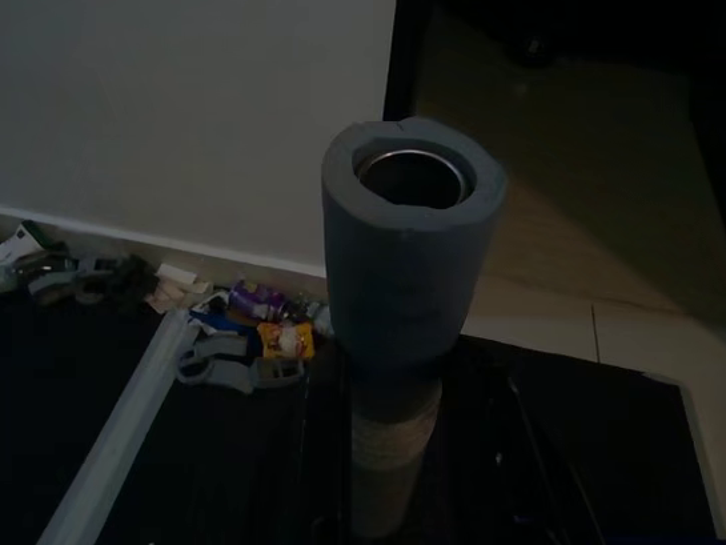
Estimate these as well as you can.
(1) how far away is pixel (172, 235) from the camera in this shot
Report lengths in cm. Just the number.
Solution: 62.5
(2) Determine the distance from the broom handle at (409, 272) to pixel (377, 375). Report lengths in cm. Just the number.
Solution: 2.7
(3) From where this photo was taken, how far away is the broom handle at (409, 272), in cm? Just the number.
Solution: 7.6
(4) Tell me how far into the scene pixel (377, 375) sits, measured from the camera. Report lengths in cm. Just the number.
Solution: 9.6
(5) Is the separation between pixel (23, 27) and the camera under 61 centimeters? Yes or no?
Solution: yes
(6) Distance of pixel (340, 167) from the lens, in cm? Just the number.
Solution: 7.9
